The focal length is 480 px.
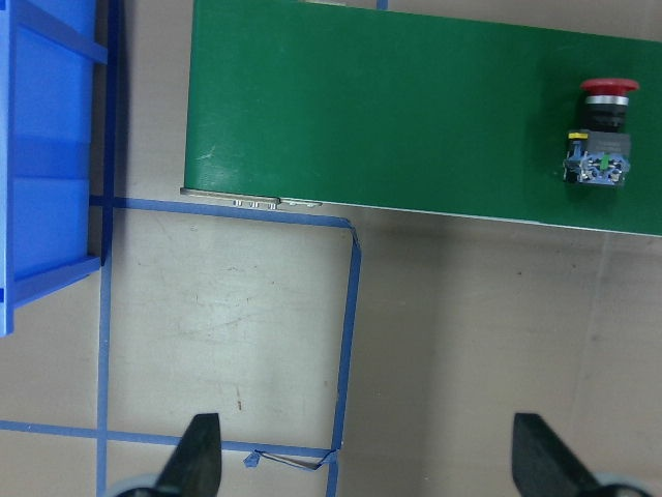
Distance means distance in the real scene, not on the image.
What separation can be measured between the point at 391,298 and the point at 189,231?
0.206m

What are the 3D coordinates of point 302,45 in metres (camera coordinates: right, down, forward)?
(-0.024, -0.158, 0.369)

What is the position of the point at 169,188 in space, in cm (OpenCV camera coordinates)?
(-15.6, -5.8, 45.4)

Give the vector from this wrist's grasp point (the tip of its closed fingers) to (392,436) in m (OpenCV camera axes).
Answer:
(0.048, 0.134, 0.333)

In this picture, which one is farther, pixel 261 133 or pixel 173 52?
pixel 173 52

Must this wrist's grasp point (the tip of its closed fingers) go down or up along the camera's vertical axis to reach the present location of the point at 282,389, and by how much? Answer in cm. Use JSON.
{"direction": "down", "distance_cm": 8.3}

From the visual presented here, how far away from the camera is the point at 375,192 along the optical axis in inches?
15.17

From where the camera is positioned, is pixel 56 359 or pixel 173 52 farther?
pixel 56 359

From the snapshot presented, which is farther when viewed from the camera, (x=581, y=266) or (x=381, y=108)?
(x=581, y=266)

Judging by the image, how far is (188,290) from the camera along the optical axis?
46.9 cm

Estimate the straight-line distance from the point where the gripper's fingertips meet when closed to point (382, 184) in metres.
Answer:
0.251

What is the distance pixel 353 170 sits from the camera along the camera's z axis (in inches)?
15.08

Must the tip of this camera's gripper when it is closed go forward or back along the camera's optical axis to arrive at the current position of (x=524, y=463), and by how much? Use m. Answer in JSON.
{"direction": "back", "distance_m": 0.024}

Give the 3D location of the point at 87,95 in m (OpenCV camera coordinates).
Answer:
(-0.220, -0.138, 0.428)

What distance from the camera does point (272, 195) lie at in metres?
0.384

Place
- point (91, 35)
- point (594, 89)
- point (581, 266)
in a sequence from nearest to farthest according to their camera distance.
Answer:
point (594, 89) < point (91, 35) < point (581, 266)

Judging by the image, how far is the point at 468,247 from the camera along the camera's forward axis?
46.5 cm

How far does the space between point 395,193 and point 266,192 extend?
0.104 meters

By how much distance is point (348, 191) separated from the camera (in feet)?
1.263

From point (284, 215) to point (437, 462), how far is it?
0.980 ft

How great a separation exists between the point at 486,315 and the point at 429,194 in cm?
15.9

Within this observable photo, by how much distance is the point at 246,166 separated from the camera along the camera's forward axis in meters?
0.382

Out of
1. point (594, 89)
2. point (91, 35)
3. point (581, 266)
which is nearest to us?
point (594, 89)

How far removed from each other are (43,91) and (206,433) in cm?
33.9

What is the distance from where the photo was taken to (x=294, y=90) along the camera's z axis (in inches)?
14.74

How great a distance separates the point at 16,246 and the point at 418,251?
0.334 metres

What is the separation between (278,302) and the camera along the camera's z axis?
18.57 inches
